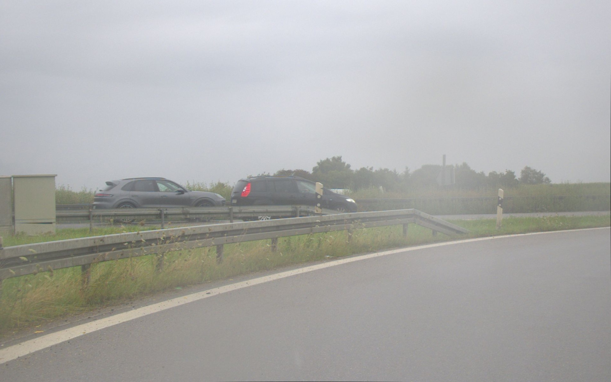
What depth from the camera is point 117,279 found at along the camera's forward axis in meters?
12.2

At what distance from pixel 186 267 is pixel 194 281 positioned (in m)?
0.98

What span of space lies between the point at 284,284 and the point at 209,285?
1.01 m

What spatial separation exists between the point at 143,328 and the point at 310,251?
9040 mm

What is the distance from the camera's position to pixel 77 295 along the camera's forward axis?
1146cm

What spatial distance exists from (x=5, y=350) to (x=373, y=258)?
428 inches

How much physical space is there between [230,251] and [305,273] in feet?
4.13

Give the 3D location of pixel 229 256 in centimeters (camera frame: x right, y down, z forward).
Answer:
(-113, 104, 1660)

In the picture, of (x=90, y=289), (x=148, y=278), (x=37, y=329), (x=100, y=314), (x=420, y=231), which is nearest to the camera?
(x=37, y=329)

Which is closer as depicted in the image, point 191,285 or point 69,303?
point 69,303

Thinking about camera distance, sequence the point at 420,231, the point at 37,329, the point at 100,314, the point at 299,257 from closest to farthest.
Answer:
the point at 37,329
the point at 100,314
the point at 299,257
the point at 420,231

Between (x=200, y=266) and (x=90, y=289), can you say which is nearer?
(x=90, y=289)

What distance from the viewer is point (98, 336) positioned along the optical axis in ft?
32.0

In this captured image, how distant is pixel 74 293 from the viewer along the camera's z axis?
466 inches

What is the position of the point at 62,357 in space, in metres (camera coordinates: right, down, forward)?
(-1.89, 1.33, 8.57)

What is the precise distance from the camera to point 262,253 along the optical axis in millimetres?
17634

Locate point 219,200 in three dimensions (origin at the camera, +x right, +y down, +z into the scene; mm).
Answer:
(-2752, 441, 35703)

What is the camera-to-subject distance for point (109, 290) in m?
12.3

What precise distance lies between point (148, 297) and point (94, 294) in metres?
0.91

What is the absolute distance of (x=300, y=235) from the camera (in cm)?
1871

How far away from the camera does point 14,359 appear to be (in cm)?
839

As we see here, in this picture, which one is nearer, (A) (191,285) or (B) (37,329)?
(B) (37,329)

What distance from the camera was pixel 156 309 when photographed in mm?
11642
